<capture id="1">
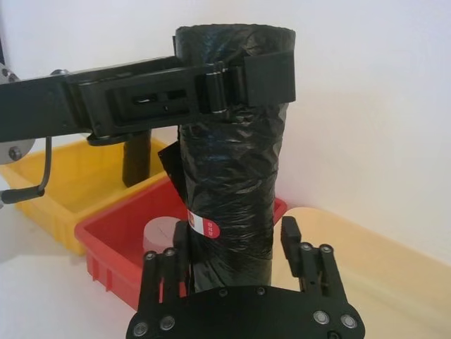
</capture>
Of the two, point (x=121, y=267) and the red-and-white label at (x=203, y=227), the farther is point (x=121, y=267).
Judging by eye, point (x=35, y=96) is 11.4 cm from the camera.
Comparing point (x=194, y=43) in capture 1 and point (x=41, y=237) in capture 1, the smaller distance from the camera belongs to point (x=194, y=43) in capture 1.
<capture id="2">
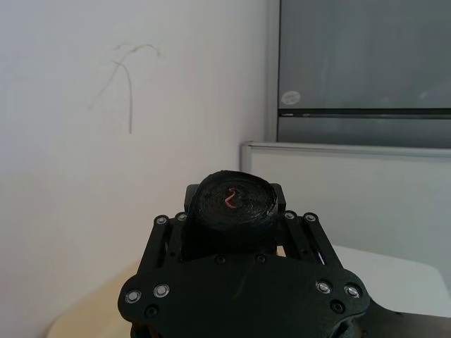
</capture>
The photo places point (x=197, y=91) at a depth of 56.4 cm.
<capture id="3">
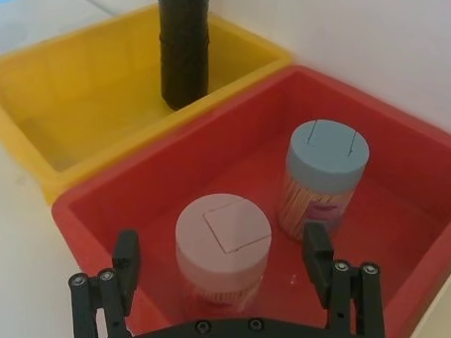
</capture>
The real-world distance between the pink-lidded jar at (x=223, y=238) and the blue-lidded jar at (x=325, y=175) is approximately 7.9 cm.
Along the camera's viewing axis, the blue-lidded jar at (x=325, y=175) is 23.6 cm out.
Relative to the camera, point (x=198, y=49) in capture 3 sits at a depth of 33.9 cm.
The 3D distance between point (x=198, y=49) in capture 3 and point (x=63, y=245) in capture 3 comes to 19.7 cm.
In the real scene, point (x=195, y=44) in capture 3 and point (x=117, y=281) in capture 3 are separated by 23.9 cm, point to point.
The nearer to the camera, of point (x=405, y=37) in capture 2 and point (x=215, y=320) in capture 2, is point (x=215, y=320) in capture 2.
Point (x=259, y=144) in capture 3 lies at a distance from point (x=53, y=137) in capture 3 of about 19.1 cm.
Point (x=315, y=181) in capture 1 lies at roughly 41.0 cm from the camera.
